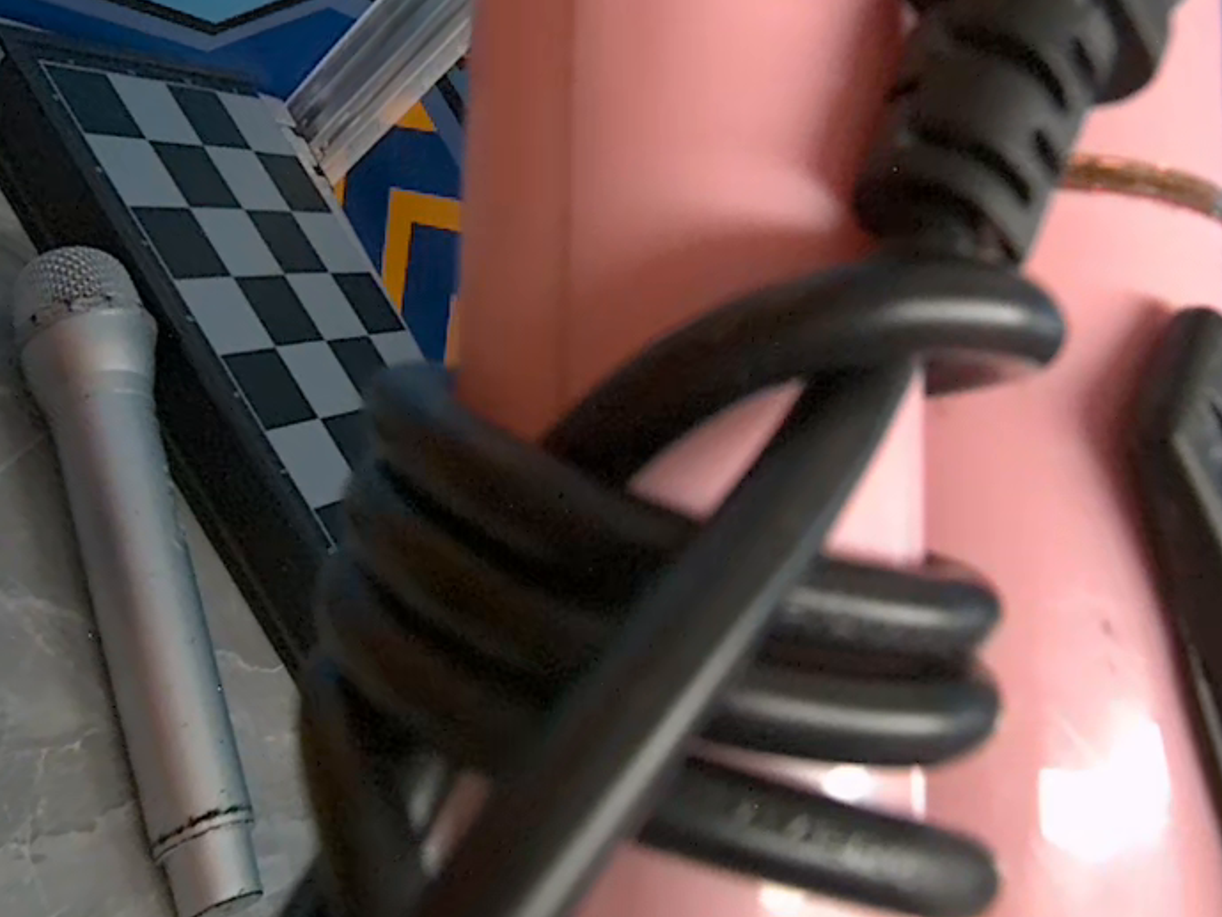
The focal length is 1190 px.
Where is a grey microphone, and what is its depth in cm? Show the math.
Pixel: (80, 314)
Opposite edges: (68, 247), (200, 913)
Size in the image = √((200 - 68)² + (913 - 247)²) = 679 px
Real size ≈ 22.7 cm
Distance from the camera = focal length × real size / size in the image = 1190 × 22.7 / 679 = 39.8 cm
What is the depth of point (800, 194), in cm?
7.4
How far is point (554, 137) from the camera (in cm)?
7.6
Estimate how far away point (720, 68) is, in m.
0.074
